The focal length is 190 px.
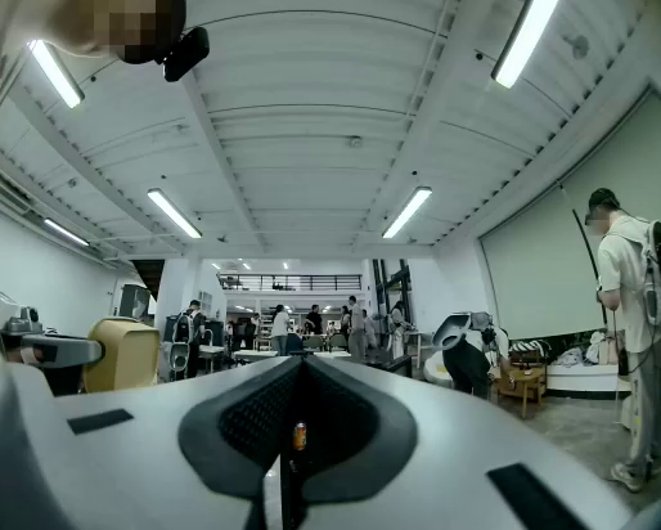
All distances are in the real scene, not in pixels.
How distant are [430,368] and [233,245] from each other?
4.551 meters

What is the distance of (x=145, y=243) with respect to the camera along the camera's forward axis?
10.778 feet

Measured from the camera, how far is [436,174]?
7.166 ft

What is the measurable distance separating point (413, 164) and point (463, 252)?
230.2cm

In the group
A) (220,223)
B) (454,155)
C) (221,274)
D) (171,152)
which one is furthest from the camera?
(221,274)

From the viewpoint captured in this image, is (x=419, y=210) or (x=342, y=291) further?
(x=342, y=291)

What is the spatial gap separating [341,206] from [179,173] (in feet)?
7.275

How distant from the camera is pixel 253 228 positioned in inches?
117.00

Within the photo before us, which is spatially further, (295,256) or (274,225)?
(295,256)

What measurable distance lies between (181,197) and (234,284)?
283.7 centimetres

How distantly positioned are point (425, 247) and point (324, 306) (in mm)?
2904

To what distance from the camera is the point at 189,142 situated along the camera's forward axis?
4.769 ft

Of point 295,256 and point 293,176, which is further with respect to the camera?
point 295,256

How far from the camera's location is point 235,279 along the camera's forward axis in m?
4.624

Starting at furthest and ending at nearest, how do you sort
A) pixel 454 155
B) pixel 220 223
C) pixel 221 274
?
1. pixel 221 274
2. pixel 220 223
3. pixel 454 155

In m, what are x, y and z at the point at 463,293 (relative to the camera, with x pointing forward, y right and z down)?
(3.442, 2.584, 0.562)

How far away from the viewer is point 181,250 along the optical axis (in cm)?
351.9

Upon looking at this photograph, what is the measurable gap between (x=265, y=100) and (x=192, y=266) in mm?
3568

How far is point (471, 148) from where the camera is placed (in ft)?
5.769

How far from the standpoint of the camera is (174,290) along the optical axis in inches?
136.47

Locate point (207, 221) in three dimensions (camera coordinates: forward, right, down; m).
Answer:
(2.854, -2.057, -0.729)

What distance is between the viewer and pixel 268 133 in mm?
1560

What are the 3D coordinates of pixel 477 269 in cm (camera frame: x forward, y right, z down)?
(310.4, 263.3, 8.9)
